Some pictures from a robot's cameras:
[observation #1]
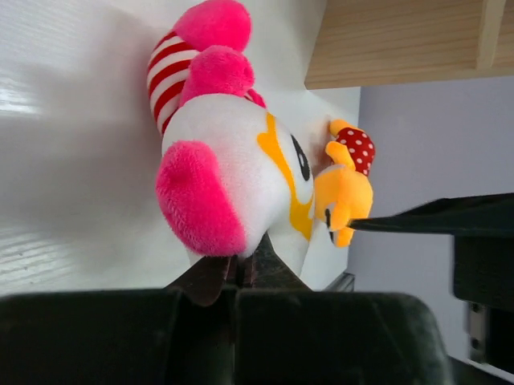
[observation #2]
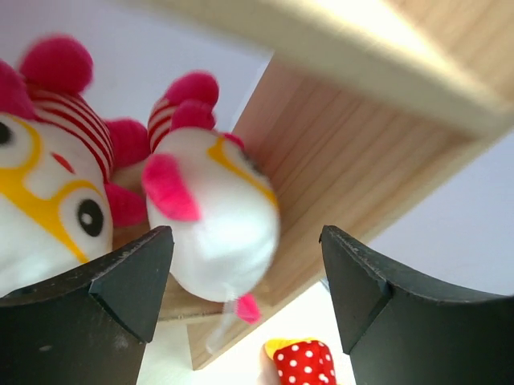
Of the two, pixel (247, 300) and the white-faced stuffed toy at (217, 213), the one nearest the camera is the white-faced stuffed toy at (217, 213).
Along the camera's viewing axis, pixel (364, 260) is 0.097 m out.
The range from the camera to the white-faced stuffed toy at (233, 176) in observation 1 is 0.105 m.
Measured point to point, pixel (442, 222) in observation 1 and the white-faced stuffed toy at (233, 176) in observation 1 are 0.106 m apart.
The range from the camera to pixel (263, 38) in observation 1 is 0.340 m.
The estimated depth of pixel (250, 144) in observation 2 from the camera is 0.313 m.
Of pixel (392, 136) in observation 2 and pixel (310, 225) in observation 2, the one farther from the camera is pixel (310, 225) in observation 2.
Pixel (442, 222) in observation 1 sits 0.147 m from the camera.
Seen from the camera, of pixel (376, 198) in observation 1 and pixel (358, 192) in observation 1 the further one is pixel (376, 198) in observation 1.
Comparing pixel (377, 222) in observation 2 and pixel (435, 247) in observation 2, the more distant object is pixel (435, 247) in observation 2.
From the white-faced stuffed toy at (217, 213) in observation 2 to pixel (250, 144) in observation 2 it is 0.163 m.
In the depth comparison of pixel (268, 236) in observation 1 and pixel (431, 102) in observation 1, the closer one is pixel (268, 236) in observation 1.
